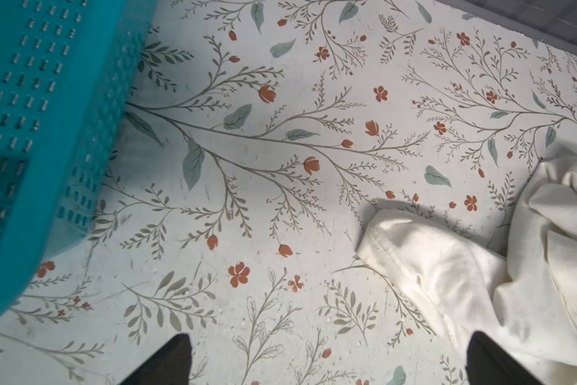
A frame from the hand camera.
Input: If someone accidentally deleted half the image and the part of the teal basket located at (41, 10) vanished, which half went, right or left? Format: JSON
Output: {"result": "left"}
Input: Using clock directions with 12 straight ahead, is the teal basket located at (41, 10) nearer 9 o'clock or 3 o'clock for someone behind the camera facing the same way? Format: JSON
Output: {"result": "9 o'clock"}
